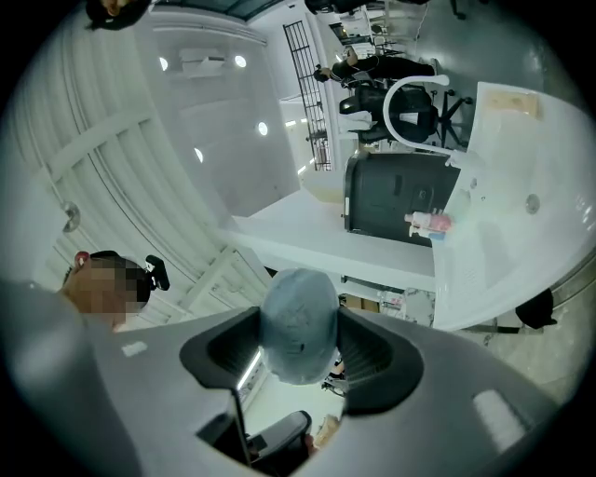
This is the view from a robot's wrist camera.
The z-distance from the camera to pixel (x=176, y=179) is 110.1 centimeters.
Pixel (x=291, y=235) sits 112.0 centimeters from the camera.
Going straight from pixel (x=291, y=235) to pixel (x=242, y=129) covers 530.9 centimeters.
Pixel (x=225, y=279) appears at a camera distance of 196.6 centimeters.
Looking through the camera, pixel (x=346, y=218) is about 93.8 centimeters away.
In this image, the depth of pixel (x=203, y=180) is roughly 122.6 centimeters.
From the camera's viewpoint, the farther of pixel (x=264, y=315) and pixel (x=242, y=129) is pixel (x=242, y=129).
